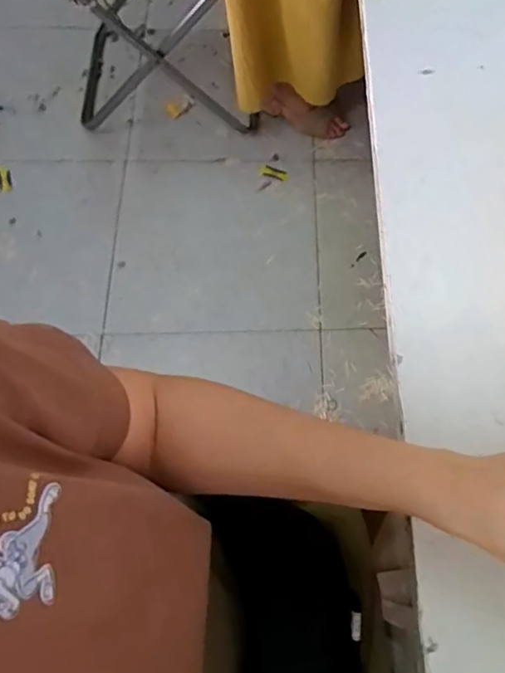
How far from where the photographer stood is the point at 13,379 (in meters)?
0.294

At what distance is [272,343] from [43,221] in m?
0.591

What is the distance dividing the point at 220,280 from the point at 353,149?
0.446 meters

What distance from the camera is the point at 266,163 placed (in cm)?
133.8

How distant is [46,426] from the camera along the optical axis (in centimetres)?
30.5

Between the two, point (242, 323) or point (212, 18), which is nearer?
point (242, 323)

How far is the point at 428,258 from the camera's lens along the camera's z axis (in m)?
0.444

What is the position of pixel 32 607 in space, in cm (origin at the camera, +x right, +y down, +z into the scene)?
(-8.7, 11.0, 25.7)

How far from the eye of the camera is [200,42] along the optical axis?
146.7 centimetres

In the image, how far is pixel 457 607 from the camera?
0.344m

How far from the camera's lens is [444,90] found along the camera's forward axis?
50.5 cm

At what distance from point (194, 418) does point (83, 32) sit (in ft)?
4.687

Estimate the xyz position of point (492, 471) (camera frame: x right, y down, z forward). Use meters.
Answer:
(0.131, 0.073, 0.295)

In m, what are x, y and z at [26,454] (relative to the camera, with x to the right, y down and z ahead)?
(-0.100, 0.053, 0.285)

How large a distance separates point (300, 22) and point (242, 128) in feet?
1.025

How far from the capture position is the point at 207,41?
1.465 m

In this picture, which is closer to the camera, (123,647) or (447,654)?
(123,647)

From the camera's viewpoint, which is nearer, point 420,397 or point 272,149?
point 420,397

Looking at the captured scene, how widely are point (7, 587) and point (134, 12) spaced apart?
1611 mm

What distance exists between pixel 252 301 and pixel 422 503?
0.970m

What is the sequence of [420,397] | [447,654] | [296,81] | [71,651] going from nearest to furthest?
[71,651]
[447,654]
[420,397]
[296,81]

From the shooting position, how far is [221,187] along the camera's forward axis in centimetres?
135.5

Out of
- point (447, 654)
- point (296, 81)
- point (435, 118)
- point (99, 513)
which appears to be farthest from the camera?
point (296, 81)
